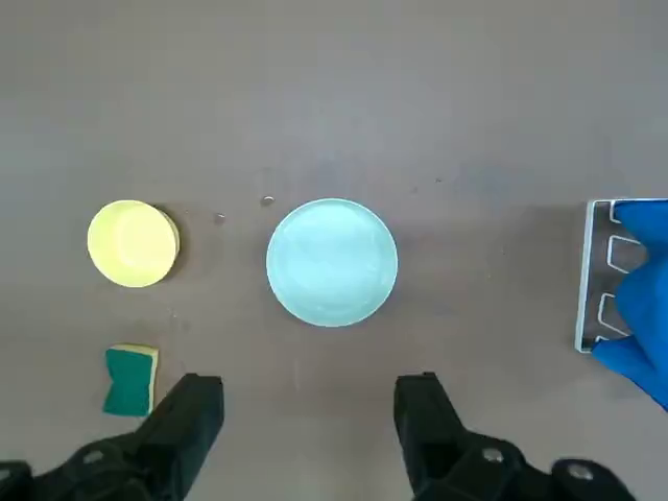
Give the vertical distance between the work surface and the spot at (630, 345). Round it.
around 10 cm
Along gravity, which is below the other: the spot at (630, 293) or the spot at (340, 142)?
the spot at (340, 142)
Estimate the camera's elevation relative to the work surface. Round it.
around 57 cm
